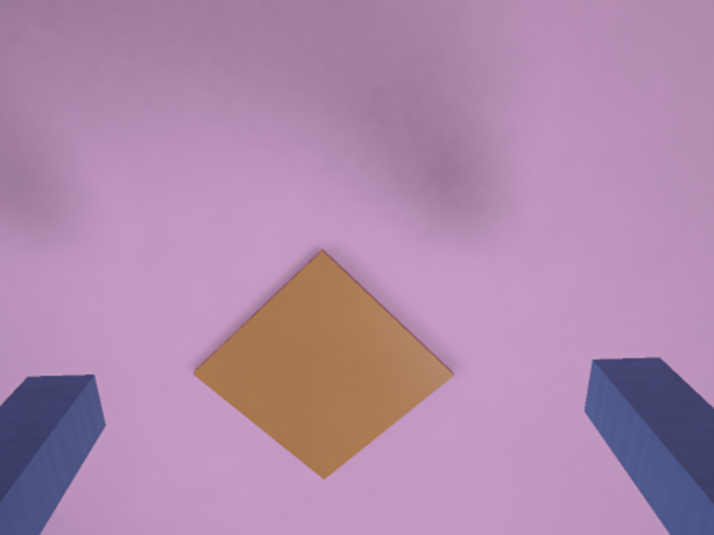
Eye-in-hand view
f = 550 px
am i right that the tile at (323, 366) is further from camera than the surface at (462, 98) Yes.
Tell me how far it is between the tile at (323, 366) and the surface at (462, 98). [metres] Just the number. 0.090
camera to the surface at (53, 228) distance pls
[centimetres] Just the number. 15.8
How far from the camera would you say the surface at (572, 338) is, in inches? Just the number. 6.9
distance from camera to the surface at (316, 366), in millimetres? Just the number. 174
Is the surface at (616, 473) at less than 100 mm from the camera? No.
